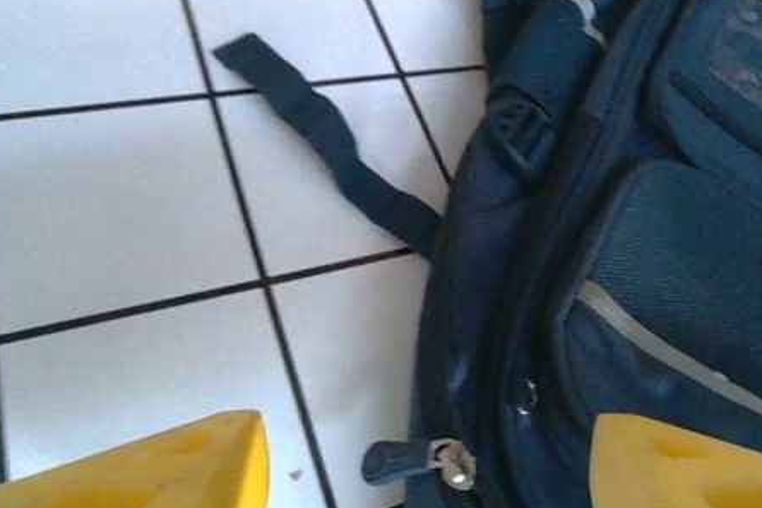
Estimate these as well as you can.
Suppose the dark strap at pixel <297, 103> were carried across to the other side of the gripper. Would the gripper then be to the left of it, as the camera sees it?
Yes.
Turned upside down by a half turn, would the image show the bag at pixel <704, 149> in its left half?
Yes.
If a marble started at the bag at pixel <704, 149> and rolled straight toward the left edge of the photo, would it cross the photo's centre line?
Yes.
